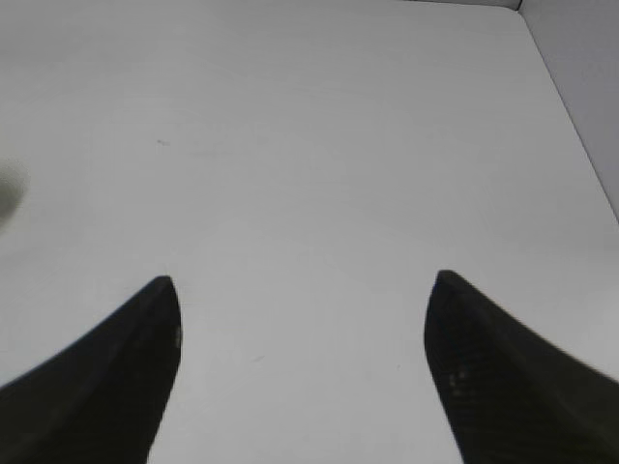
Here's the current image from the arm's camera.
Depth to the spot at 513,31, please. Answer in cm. Roughly 58.1 cm.
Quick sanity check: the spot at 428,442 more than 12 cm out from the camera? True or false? true
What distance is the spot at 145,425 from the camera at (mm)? The depth is 96 mm.
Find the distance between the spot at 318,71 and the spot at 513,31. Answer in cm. 25.5 cm or so.
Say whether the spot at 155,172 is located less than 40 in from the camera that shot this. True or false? true
